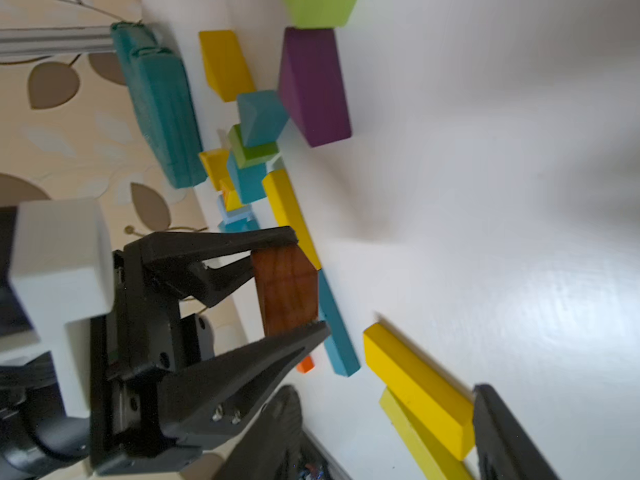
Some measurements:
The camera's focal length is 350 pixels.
- From the camera, how far is the brown block at pixel (285, 293)? Measure in centimeters.
- approx. 20.9cm
- How far from the camera would you say the surface at (632, 51) is? Measure in centimeters.
- approx. 7.2cm
- what depth is the surface at (578, 127) at
Measure in centimeters.
- approx. 8.9cm
- Would you say the surface at (323, 276) is behind the surface at (629, 320), depth-wise, from the camera's view? (yes/no)
- yes
- depth from camera for the surface at (556, 268)
Measure in centimeters.
- approx. 11.1cm
